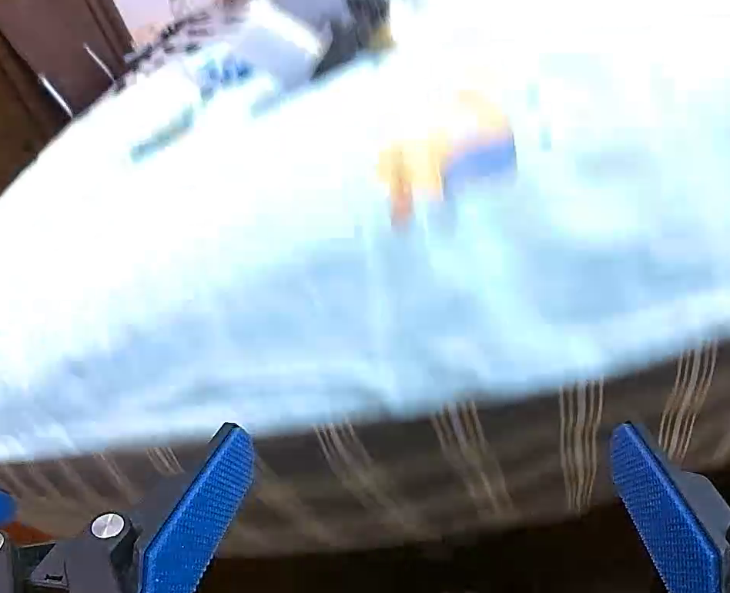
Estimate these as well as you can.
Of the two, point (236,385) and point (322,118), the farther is point (322,118).
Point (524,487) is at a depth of 18.3 centimetres.
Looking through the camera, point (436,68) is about 17.8 centimetres away.
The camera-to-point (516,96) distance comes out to 14.7 centimetres.
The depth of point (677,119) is 11.9 centimetres.
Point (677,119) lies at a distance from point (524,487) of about 15.7 centimetres.
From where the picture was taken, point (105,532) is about 6.8 centimetres away.
